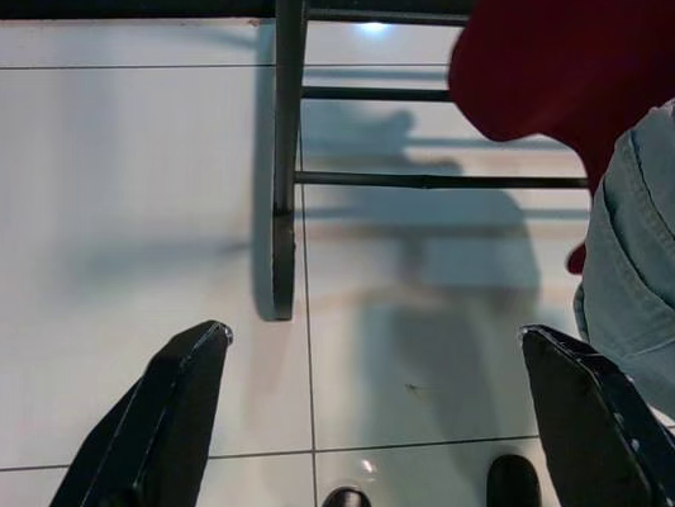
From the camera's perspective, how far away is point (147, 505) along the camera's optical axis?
7.0 centimetres

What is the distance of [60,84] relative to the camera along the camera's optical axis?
30.04 inches

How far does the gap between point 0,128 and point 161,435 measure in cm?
82.7

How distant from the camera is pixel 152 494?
72 millimetres

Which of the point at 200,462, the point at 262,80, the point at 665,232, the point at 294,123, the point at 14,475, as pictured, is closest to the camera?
the point at 200,462

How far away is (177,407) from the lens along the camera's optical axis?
0.265 feet

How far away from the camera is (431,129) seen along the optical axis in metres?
0.78

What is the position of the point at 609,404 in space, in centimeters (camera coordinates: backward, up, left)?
(-7.8, -2.4, -4.3)

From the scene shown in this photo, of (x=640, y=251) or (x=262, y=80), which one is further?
(x=262, y=80)

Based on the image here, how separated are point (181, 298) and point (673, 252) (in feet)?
1.85

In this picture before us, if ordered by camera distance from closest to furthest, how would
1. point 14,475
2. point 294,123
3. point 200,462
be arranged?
point 200,462 < point 294,123 < point 14,475

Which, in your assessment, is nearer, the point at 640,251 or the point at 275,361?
the point at 640,251

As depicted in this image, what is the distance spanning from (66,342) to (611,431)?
27.42 inches

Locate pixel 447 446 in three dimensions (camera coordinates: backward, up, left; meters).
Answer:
(-0.651, -0.250, -0.142)

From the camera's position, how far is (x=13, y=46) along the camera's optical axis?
77.4cm

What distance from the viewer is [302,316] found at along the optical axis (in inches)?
26.88

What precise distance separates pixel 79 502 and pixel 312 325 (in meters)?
0.62

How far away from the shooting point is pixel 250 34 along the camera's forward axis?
2.619ft

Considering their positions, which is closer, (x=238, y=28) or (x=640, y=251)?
(x=640, y=251)

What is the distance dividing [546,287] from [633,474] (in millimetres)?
711

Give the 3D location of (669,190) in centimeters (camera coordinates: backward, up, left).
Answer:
(-24.8, 3.1, -16.3)

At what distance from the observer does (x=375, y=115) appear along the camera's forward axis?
30.60 inches

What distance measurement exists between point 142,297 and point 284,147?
1.058ft
